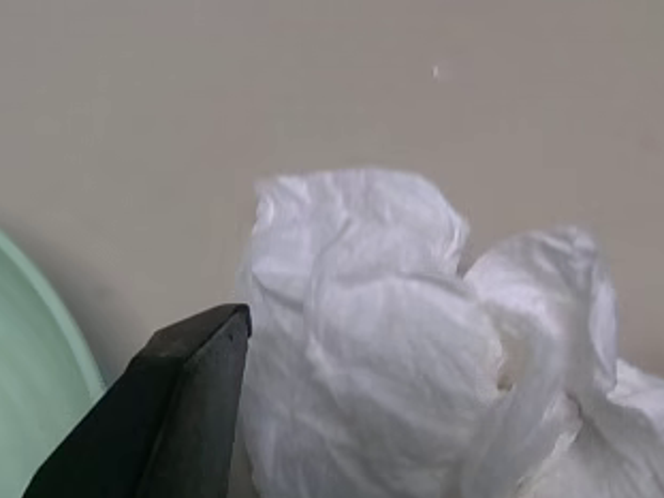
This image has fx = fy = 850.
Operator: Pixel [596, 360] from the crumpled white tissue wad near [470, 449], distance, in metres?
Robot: 0.021 meters.
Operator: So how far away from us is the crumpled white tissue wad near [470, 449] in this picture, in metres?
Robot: 0.114 meters.
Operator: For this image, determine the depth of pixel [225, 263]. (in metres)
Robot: 0.186 meters.
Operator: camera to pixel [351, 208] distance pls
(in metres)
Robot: 0.134 meters.
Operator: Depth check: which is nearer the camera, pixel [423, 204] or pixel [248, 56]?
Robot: Pixel [423, 204].
